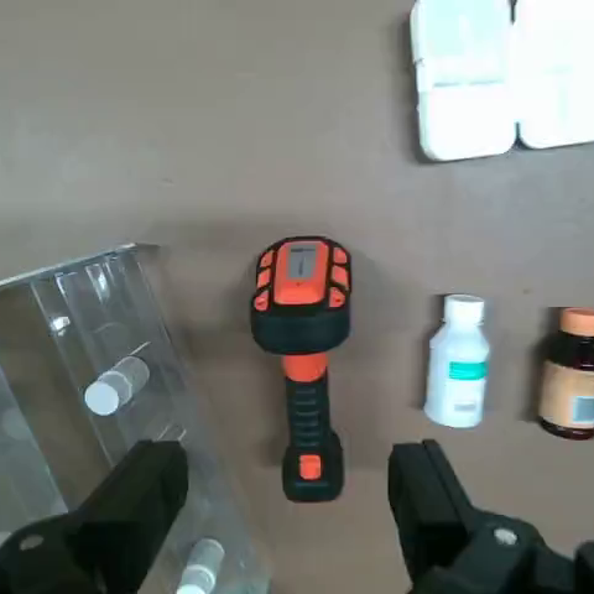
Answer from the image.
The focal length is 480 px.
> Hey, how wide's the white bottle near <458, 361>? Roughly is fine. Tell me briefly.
I'd say 2 in.
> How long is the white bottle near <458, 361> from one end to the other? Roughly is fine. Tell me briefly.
Probably 4 in.
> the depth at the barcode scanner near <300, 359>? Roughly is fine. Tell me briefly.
Around 13 in.
